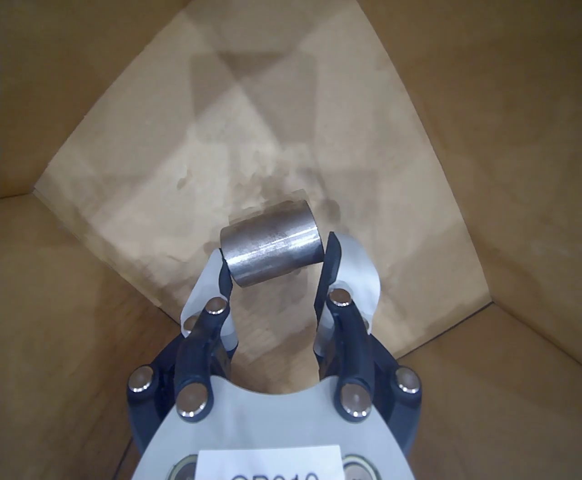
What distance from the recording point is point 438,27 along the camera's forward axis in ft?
0.264

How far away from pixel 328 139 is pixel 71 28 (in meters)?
0.126

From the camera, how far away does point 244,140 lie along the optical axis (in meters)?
0.127

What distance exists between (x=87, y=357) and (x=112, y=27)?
0.161 m

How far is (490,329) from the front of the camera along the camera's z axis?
0.552ft

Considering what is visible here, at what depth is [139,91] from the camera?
0.378 ft

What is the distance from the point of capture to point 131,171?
5.16 inches

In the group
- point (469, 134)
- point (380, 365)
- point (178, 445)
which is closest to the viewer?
point (178, 445)

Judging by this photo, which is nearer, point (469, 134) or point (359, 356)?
point (359, 356)

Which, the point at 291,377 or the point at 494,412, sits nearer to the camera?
the point at 494,412

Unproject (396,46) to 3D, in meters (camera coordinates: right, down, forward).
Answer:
(0.058, -0.102, 0.103)

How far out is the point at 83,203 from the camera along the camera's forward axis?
137 mm

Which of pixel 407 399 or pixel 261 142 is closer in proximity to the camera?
pixel 407 399

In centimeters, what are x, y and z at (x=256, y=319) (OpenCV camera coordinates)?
(-2.2, 6.1, 17.5)

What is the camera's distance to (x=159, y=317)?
0.165 m

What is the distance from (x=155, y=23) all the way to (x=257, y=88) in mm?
59

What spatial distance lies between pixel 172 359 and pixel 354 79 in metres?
0.160

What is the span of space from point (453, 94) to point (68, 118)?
19.8 cm

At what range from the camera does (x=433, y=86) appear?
101 mm

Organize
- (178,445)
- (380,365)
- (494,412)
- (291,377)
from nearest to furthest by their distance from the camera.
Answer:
(178,445) < (380,365) < (494,412) < (291,377)

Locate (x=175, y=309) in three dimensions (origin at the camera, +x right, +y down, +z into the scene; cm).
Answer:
(-8.3, 5.2, 17.0)

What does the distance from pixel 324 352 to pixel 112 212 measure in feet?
0.499

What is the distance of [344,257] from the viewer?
0.100 meters
